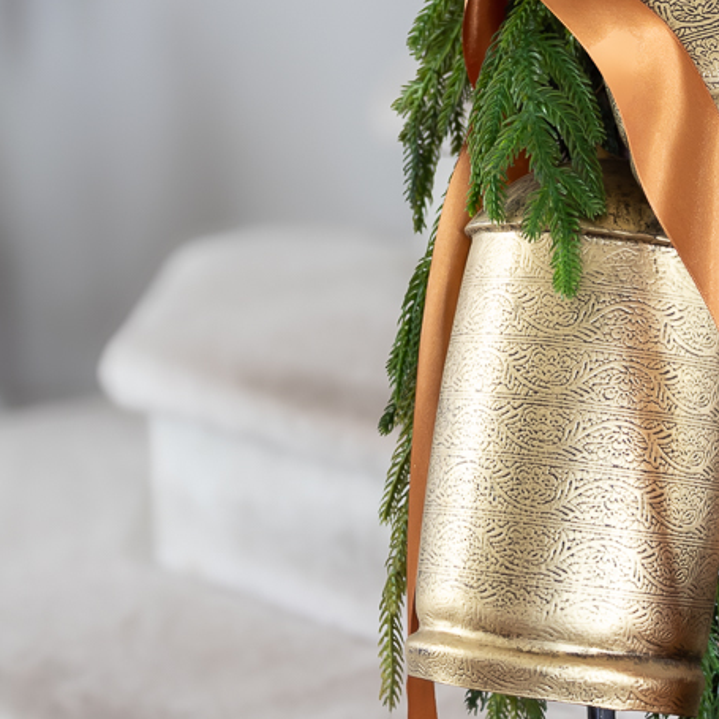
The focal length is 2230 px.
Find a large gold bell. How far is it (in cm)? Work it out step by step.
Pixel: (577, 470)
Opposite edges: (563, 697), (610, 158)
Apparent span = √((610 − 563)² + (697 − 158)²) = 541 px
Physical span ≈ 16.1 cm
Distance = focal length × physical span / apparent span = 2230 × 16.1 / 541 = 66.4 cm
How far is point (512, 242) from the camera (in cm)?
68.0
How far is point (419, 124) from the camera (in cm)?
76.7
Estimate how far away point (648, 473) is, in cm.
66.0
